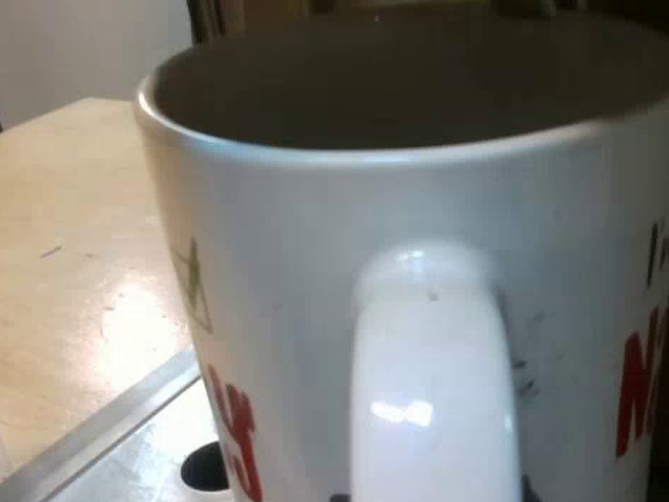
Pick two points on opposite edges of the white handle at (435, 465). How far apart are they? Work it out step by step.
True size ≈ 1.6 cm
Endpoints: (351, 468), (518, 464)
Size in pixels = √((518 − 351)² + (468 − 464)²) = 167 px
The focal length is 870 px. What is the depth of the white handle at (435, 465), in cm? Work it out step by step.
Depth = focal length × true size / size in pixels = 870 × 1.6 / 167 = 8.3 cm
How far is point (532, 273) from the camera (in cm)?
11.3
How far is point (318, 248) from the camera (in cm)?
10.7
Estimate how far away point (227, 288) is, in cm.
11.8
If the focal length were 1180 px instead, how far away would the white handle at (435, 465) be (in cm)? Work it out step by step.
Depth = focal length × true size / size in pixels = 1180 × 1.6 / 167 = 11.3 cm
